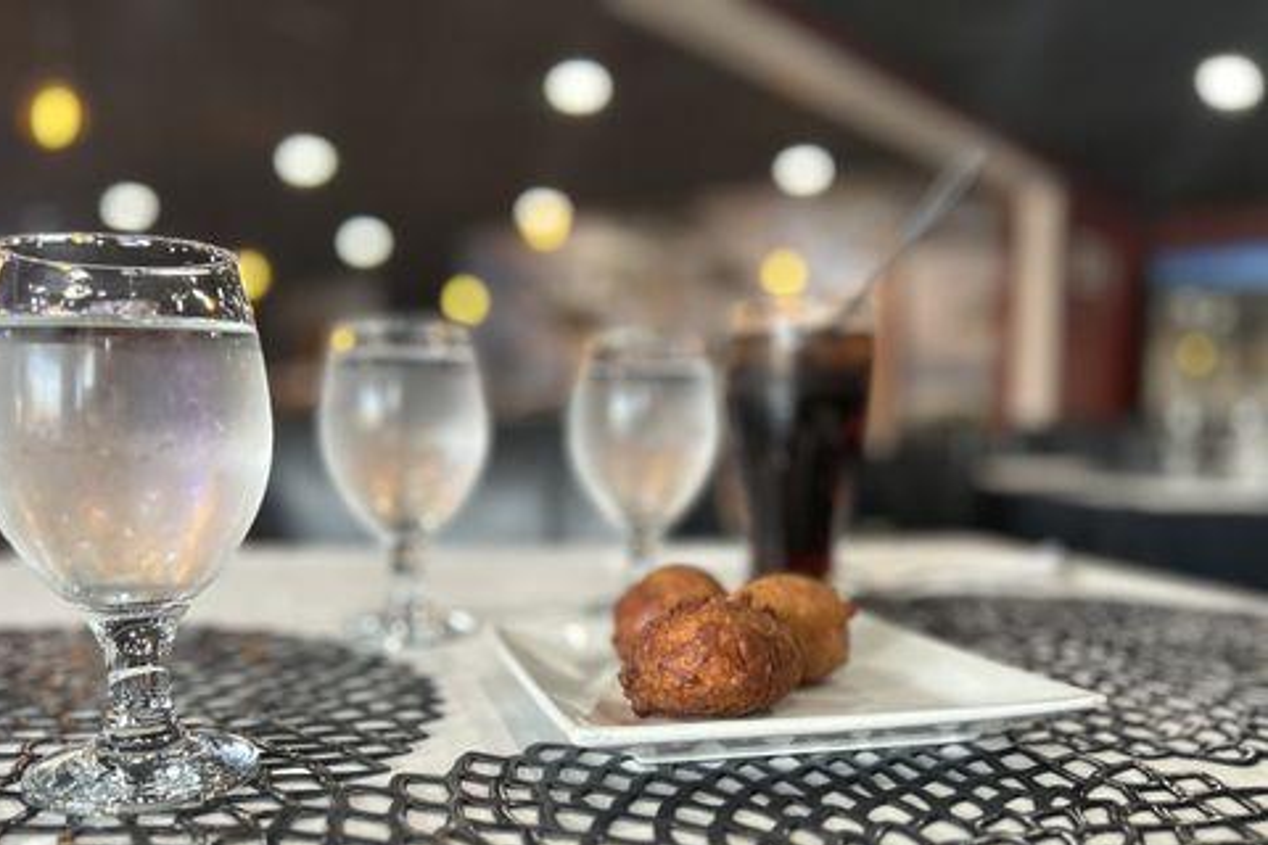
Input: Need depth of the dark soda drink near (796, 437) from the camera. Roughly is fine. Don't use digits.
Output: Eight hundred ninety-one millimetres
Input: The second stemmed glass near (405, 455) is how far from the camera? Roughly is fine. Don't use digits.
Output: Seven hundred ninety-nine millimetres
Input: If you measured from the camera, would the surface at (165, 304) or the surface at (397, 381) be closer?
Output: The surface at (165, 304)
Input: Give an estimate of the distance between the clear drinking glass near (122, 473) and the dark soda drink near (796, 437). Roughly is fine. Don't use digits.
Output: Four hundred twenty-one millimetres
